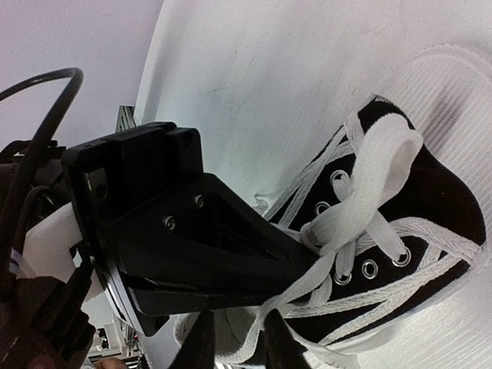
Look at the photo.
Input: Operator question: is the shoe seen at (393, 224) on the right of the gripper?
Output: yes
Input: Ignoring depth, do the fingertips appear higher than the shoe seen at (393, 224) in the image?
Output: No.
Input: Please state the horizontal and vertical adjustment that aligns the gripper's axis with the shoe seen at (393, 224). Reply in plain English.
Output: The alignment correction needed for the shoe seen at (393, 224) in the gripper's own frame is 0.057 meters to the right and 0.034 meters up.
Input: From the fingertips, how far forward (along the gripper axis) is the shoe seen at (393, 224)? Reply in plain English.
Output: Depth-wise, along the approach, the shoe seen at (393, 224) lies in front of the fingers by 0.012 meters.
